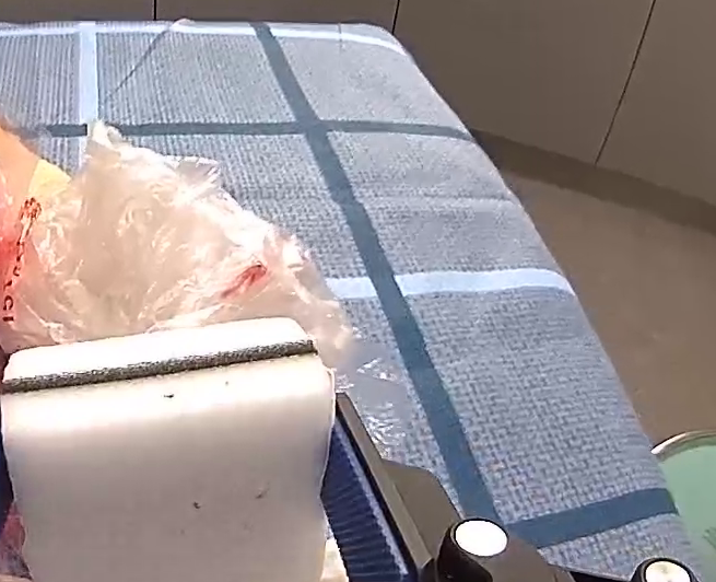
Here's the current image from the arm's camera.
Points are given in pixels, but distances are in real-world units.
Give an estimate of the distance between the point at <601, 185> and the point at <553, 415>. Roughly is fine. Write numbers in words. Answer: one hundred eleven centimetres
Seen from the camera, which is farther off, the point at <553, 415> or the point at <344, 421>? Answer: the point at <553, 415>
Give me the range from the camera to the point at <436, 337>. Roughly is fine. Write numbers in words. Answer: twenty-four centimetres
